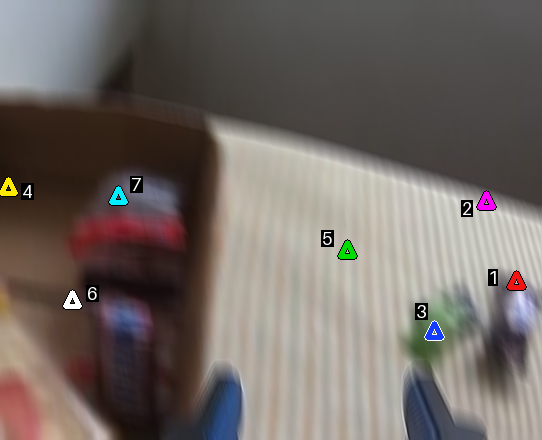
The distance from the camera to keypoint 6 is 9 inches.
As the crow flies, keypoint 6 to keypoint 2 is 13 inches.
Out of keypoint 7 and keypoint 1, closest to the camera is keypoint 7.
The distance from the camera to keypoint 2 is 14 inches.
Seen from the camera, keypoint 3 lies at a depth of 10 inches.
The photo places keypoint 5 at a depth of 11 inches.
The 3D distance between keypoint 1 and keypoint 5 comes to 5 inches.
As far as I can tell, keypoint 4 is 10 inches from the camera.
